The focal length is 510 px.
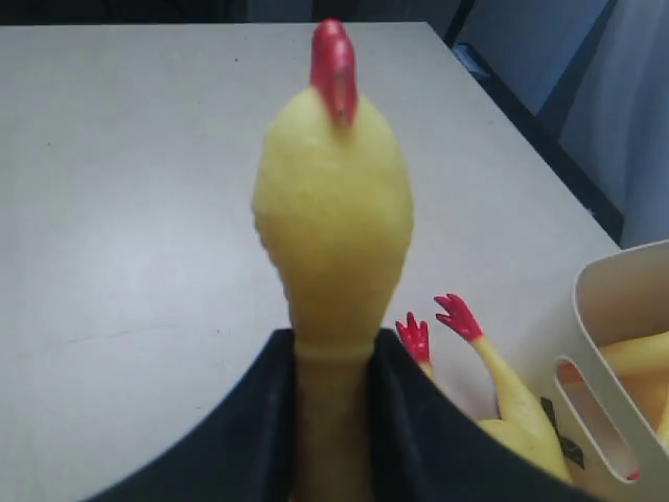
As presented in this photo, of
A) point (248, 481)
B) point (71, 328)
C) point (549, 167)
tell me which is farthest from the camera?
point (549, 167)

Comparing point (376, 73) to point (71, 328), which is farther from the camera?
point (376, 73)

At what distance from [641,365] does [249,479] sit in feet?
1.376

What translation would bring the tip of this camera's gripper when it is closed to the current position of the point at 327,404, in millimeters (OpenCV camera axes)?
(0, 3, -18)

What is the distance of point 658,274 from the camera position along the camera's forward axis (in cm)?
41.8

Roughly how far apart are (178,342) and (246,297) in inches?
2.67

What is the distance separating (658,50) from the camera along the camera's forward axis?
736 mm

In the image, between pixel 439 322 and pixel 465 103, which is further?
pixel 465 103

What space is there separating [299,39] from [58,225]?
42.8cm

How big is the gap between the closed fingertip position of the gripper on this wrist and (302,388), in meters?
0.018

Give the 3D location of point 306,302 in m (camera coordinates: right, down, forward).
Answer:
(-0.005, 0.014, 0.099)

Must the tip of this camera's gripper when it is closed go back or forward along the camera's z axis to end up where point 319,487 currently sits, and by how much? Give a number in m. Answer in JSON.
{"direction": "back", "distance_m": 0.018}

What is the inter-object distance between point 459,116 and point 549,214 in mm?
182

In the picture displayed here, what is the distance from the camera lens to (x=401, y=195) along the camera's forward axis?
103mm

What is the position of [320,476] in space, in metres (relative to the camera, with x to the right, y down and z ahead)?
(-0.002, 0.049, 0.103)

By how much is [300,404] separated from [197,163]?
47.3 cm

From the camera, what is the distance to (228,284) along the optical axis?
1.486 feet

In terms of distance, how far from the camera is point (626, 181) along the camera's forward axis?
82.1cm

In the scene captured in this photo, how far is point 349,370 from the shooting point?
0.102 m

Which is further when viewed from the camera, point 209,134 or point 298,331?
point 209,134

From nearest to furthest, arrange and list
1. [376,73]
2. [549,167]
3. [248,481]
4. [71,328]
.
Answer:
[248,481]
[71,328]
[549,167]
[376,73]

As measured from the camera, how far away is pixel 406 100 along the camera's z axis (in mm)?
690

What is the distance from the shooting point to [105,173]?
51.0 cm

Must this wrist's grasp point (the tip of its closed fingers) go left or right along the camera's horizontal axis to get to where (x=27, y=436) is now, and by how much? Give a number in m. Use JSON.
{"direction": "left", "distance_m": 0.206}

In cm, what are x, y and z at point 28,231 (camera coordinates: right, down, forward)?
(-26.5, 0.2, 45.3)

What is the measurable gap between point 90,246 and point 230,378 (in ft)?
0.575

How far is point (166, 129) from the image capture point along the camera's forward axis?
1.856 ft
